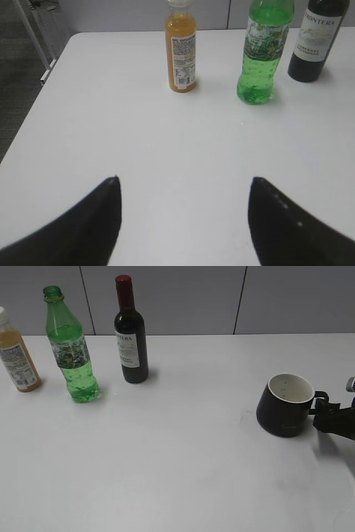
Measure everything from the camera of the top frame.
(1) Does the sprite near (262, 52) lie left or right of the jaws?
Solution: Right
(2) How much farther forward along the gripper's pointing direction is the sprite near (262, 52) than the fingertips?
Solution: 321 millimeters
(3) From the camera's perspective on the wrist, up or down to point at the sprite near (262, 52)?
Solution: Up
